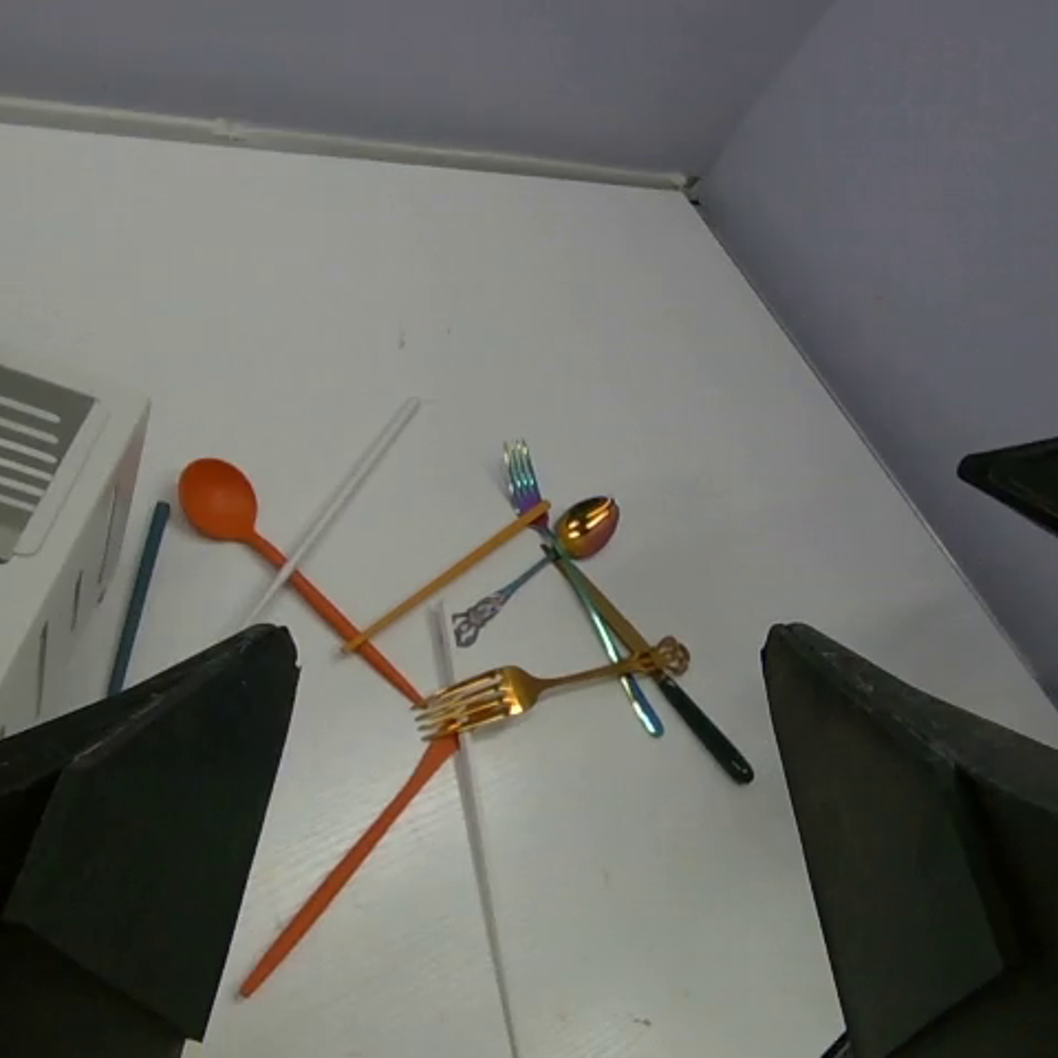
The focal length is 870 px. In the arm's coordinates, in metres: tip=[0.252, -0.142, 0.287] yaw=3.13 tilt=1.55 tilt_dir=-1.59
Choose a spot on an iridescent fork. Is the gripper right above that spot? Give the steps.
Iridescent fork: pixel (523, 486)
Spot straight below the gripper: (221, 961)
Gap right in the picture ≈ 0.123 m
Gap up in the picture ≈ 0.297 m
Picture right, in the arm's axes = (cos(yaw), sin(yaw)) = (cos(3.13), sin(3.13)) = (-1.000, 0.012)
Picture up, in the arm's axes = (-sin(yaw), cos(yaw)) = (-0.012, -1.000)
Move = gap right × picture right + gap up × picture up = 0.123 × (-1.000, 0.012) + 0.297 × (-0.012, -1.000) = (-0.127, -0.296) m
New position = tip + move = (0.252, -0.142) + (-0.127, -0.296) = (0.125, -0.438) m
Length of the move = √((-0.127)² + (-0.296)²) = 0.322 m
Lined up (within 0.02 m)? 0.322 ≥ 0.02, so no
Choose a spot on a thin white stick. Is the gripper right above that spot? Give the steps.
Thin white stick: pixel (322, 519)
Spot straight below the gripper: (221, 961)
Gap right in the picture ≈ 0.002 m
Gap up in the picture ≈ 0.227 m
Picture right, in the arm's axes = (cos(yaw), sin(yaw)) = (cos(3.13), sin(3.13)) = (-1.000, 0.012)
Picture up, in the arm's axes = (-sin(yaw), cos(yaw)) = (-0.012, -1.000)
Move = gap right × picture right + gap up × picture up = 0.002 × (-1.000, 0.012) + 0.227 × (-0.012, -1.000) = (-0.005, -0.227) m
New position = tip + move = (0.252, -0.142) + (-0.005, -0.227) = (0.247, -0.369) m
Length of the move = √((-0.005)² + (-0.227)²) = 0.227 m
Lined up (within 0.02 m)? 0.227 ≥ 0.02, so no
